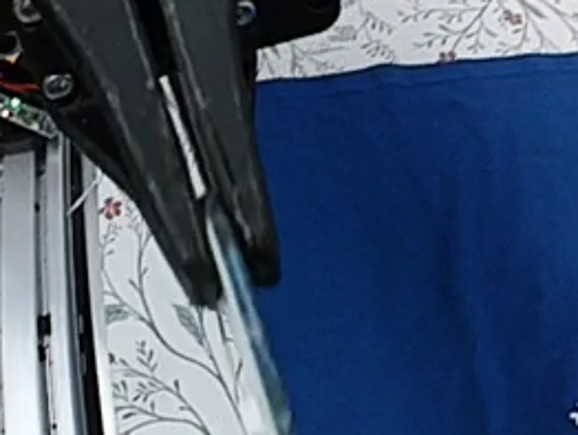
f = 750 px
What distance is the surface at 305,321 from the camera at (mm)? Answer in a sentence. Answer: The distance between the lens and the surface at 305,321 is 399 millimeters.
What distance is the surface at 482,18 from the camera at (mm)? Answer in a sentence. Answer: The distance between the lens and the surface at 482,18 is 539 millimeters.
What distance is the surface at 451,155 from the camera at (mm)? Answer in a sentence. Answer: The distance between the lens and the surface at 451,155 is 463 millimeters.
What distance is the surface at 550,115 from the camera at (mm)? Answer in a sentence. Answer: The distance between the lens and the surface at 550,115 is 484 millimeters.
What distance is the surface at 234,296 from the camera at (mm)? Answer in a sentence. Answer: The distance between the lens and the surface at 234,296 is 100 millimeters.
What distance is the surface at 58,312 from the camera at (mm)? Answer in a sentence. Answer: The distance between the lens and the surface at 58,312 is 402 millimeters.
